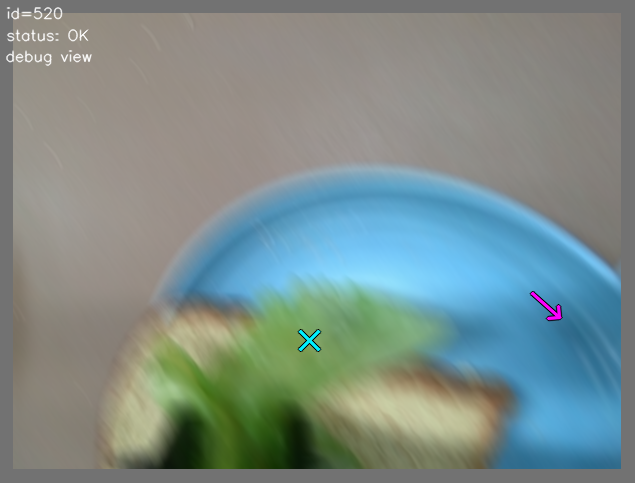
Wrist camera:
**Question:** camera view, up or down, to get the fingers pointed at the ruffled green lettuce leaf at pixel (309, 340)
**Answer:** up

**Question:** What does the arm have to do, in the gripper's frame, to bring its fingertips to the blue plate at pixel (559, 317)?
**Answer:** 10.2 cm right, then 4.6 cm up, then 1.2 cm back

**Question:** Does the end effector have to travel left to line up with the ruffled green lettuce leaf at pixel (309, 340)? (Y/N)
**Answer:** N

